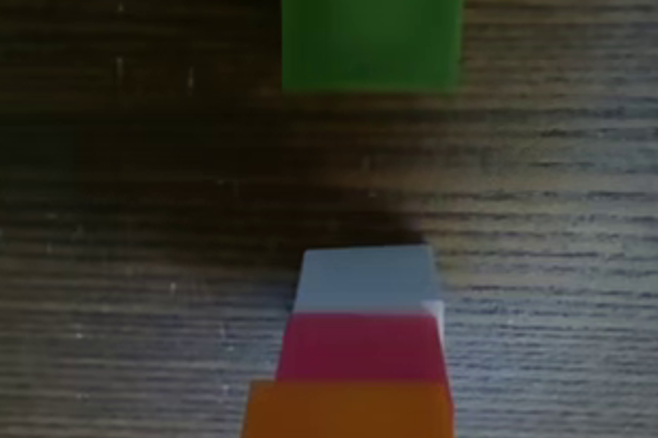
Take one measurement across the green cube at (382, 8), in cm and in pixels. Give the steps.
Real span ≈ 2.6 cm
Edge pixels: (280, 8), (462, 8)
Span in the image = 462 - 280 = 182 px
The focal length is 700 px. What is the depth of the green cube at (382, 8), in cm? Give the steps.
Depth = focal length × real span / span in the image = 700 × 2.6 / 182 = 10.0 cm
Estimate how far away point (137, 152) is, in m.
0.13
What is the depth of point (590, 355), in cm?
15.0
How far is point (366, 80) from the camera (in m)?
0.10
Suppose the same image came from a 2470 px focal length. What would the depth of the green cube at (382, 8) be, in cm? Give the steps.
Depth = focal length × real span / span in the image = 2470 × 2.6 / 182 = 35.3 cm
